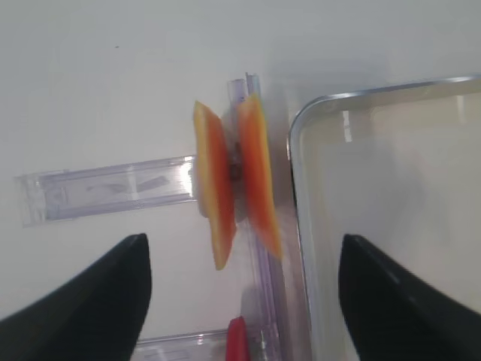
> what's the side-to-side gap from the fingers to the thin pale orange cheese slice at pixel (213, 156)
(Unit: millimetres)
left 15 millimetres
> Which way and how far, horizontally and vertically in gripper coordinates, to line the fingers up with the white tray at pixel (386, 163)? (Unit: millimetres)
right 104 millimetres, down 26 millimetres
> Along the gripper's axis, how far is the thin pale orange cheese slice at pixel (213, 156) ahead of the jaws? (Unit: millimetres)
74 millimetres
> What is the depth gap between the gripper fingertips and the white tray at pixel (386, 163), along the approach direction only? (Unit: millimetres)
143 millimetres
